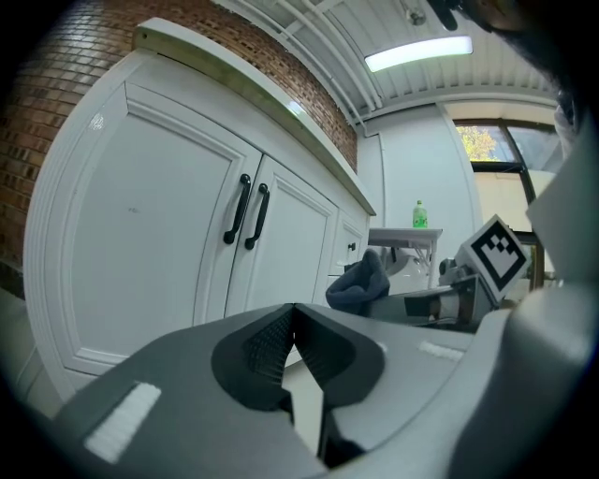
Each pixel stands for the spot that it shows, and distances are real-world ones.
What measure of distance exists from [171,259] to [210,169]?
0.468ft

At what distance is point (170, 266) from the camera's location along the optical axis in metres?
0.150

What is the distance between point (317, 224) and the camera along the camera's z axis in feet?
1.230

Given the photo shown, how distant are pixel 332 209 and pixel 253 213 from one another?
264 millimetres

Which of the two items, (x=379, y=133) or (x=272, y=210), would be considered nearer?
(x=272, y=210)

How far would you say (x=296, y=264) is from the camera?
32.2 cm

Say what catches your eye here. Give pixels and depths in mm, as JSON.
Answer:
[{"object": "cloth", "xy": [360, 286], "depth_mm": 157}]

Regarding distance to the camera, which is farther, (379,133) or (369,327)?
(379,133)

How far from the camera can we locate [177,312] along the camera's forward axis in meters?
0.150

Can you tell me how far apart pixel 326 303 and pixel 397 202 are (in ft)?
4.755

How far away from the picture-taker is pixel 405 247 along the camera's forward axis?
1035mm

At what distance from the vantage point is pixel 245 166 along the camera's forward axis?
0.224m

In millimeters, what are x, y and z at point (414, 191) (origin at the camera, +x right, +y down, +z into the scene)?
(1225, -496, 1207)

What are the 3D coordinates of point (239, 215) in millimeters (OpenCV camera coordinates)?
(-89, -34, 202)

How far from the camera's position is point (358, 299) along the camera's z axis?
0.467 ft

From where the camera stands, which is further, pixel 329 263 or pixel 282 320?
pixel 329 263

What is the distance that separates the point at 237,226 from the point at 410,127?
238.3 cm

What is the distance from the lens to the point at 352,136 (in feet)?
5.536
